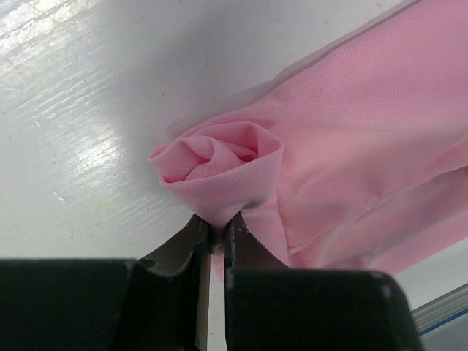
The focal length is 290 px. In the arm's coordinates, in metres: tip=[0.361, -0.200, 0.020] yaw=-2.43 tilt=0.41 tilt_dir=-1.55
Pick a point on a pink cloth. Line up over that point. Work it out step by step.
Pink cloth: pixel (341, 168)
Spot straight below the gripper: (217, 199)
Error right in the picture ≈ 0.071 m
Error up in the picture ≈ 0.013 m
Picture right, in the arm's axes = (cos(yaw), sin(yaw)) = (cos(-2.43), sin(-2.43)) = (-0.757, -0.653)
Picture up, in the arm's axes = (-sin(yaw), cos(yaw)) = (0.653, -0.757)
Move = error right × picture right + error up × picture up = 0.071 × (-0.757, -0.653) + 0.013 × (0.653, -0.757) = (-0.045, -0.056) m
Target = tip + move = (0.361, -0.200) + (-0.045, -0.056) = (0.316, -0.256) m
Length of the move = √((-0.045)² + (-0.056)²) = 0.072 m
Lined up before moving (within 0.02 m)? 0.072 ≥ 0.02, so no
